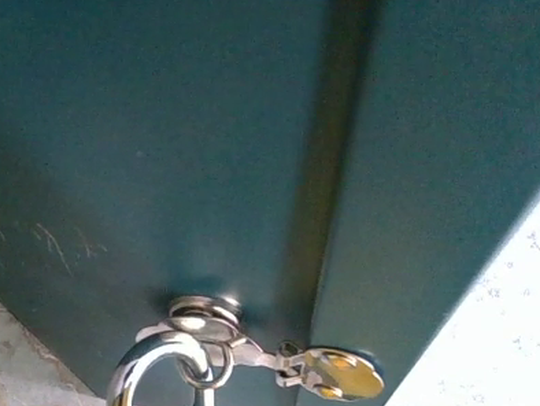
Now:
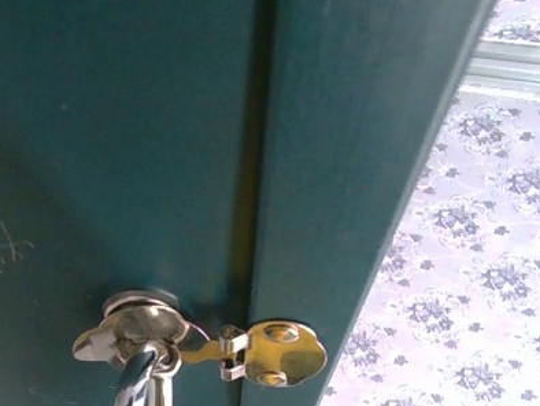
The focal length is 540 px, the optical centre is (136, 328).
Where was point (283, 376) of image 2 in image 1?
moved
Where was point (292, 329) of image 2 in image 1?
moved
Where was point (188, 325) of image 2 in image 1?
moved
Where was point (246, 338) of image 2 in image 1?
moved
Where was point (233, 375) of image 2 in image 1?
moved
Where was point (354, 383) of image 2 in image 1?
hidden
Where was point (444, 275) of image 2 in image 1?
hidden
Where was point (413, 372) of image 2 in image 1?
[466, 346]
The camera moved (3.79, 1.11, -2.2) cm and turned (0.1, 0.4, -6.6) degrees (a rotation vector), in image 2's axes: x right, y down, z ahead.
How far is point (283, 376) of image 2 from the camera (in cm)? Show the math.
Match in image 1: it moved, so can't triangulate
Depth by eye: about 8.7 cm
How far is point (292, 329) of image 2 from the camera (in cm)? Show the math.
Match in image 1: it moved, so can't triangulate
Depth by eye: about 7.7 cm
